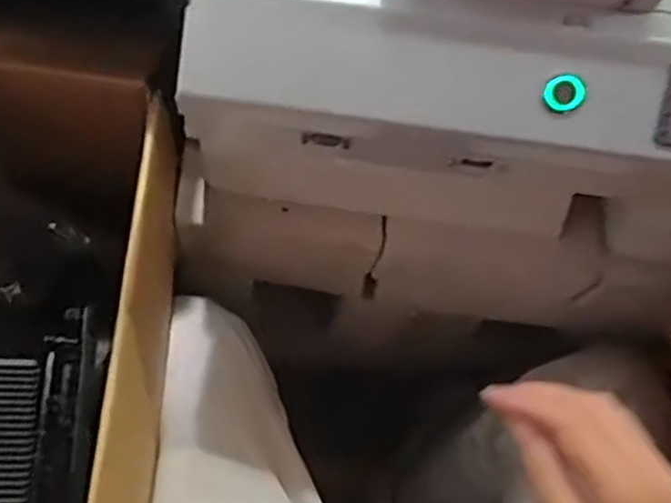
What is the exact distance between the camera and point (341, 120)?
1.333ft

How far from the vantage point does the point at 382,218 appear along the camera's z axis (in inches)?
27.82

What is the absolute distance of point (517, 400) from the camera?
46.1 centimetres

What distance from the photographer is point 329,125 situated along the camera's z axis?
0.411m

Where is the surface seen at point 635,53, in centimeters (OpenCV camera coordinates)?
(14.5, -10.1, 37.9)

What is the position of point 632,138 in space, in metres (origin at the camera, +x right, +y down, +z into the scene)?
(0.146, -0.061, 0.397)

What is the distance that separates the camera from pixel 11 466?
2.052 ft

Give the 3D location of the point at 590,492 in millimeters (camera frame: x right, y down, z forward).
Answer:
(126, 119, 437)

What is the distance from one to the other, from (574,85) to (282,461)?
1.438 feet

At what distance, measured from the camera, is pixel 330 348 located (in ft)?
3.300

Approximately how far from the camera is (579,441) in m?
0.440

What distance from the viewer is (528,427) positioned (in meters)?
0.460

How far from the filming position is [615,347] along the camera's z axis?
823mm

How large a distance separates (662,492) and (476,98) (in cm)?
22.5
